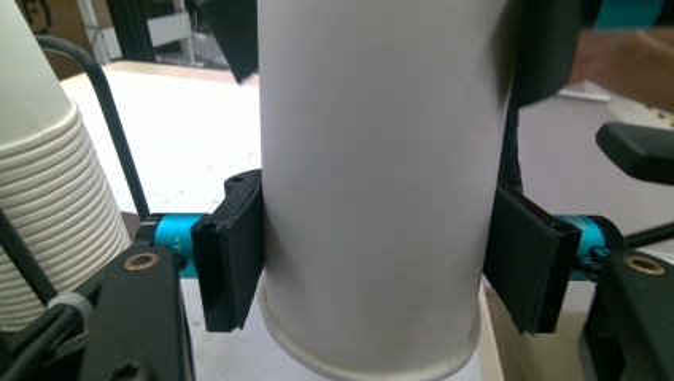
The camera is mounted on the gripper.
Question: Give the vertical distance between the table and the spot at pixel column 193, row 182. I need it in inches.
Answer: 0.0 inches

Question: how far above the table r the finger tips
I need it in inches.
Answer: 4.0 inches

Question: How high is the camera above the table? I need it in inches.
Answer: 6.6 inches

